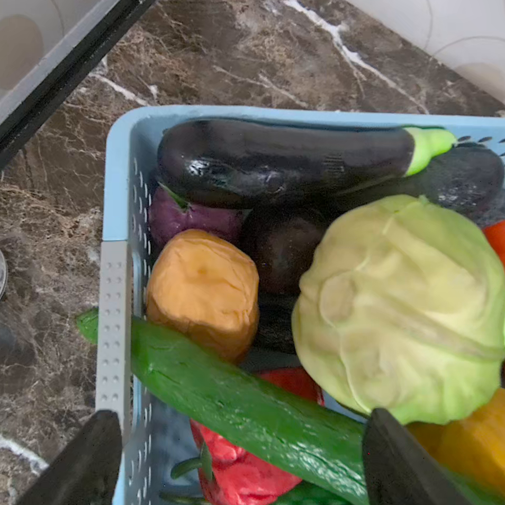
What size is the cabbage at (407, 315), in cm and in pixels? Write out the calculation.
True size ≈ 8.8 cm
Edges: (343, 404), (474, 224)
Size in the image = √((474 - 343)² + (404 - 224)²) = 223 px
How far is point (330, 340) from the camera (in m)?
0.143
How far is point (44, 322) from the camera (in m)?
0.224
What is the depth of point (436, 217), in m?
0.143
